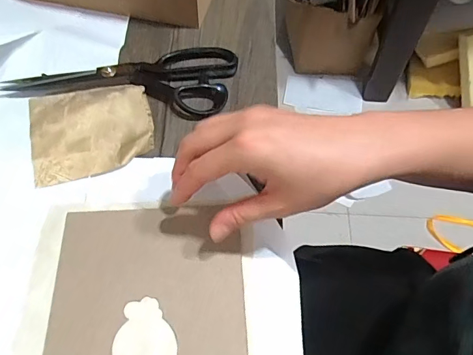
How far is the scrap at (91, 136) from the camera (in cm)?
40.7
